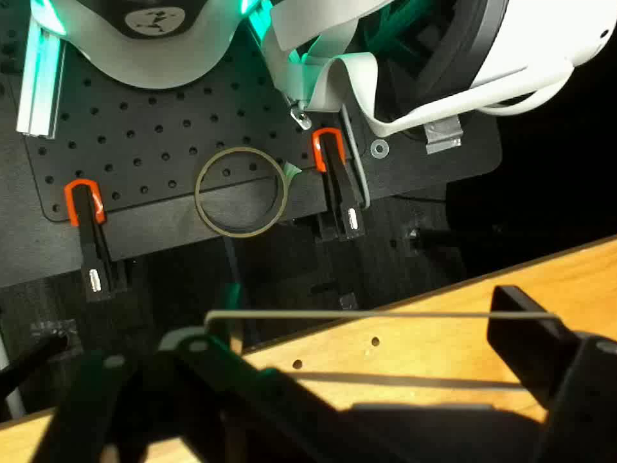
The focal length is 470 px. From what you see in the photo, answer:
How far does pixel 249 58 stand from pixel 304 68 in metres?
0.08

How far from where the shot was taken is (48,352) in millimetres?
1027

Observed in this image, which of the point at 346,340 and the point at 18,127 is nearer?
the point at 18,127

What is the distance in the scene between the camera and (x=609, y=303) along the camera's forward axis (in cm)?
52.2

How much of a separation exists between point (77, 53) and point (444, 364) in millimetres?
455

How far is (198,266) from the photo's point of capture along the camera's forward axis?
1248 millimetres

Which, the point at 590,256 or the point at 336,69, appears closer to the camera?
the point at 336,69

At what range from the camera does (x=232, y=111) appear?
436 mm

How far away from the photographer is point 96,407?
0.09 meters

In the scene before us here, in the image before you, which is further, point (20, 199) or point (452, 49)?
point (20, 199)

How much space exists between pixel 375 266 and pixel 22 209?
1.06 metres

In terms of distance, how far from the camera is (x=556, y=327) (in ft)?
0.43

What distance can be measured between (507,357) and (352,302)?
1207mm

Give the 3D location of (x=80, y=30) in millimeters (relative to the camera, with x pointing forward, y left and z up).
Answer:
(362, 180, 158)

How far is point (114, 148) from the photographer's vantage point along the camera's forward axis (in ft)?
1.36

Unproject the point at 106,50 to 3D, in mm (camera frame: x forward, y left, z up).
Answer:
(379, 166, 149)

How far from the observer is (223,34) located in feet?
1.33

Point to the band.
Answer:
(379, 314)
